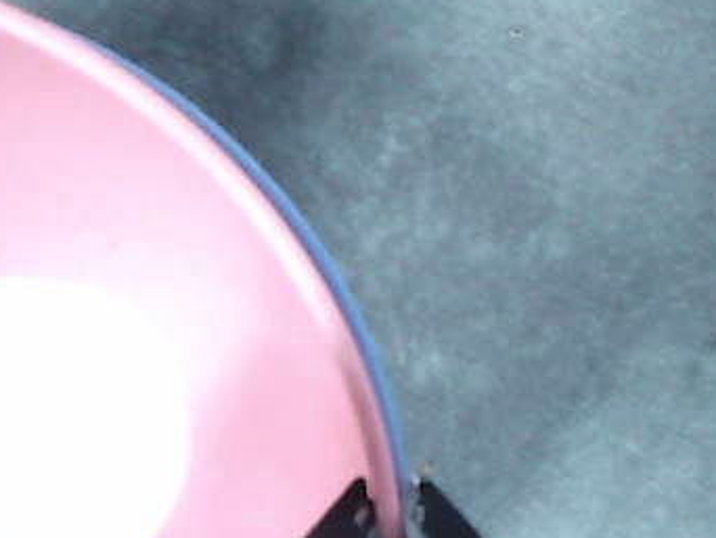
Q1. Now determine: the spot at pixel (x=606, y=455) or the spot at pixel (x=302, y=476), which is farther from the camera?
A1. The spot at pixel (x=606, y=455)

Q2. Could you work out the distance between the spot at pixel (x=421, y=212) and the spot at pixel (x=38, y=302)?
A2. 8.1 centimetres

Q3. In this image, is the spot at pixel (x=421, y=212) over 10 centimetres away from the camera?
A3. Yes

Q4. I need the actual distance from the spot at pixel (x=162, y=478) to the spot at pixel (x=606, y=455), not the on-screen one.
A4. 9.6 centimetres

Q5. i need the depth for the spot at pixel (x=480, y=436)
A5. 20.7 centimetres

Q6. what depth is the spot at pixel (x=162, y=478) at
A6. 18.4 centimetres

Q7. What depth would a depth sensor at the camera report for the spot at pixel (x=654, y=42)?
A7. 20.5 centimetres

Q8. What is the depth value of the spot at pixel (x=38, y=302)?
A8. 18.0 centimetres

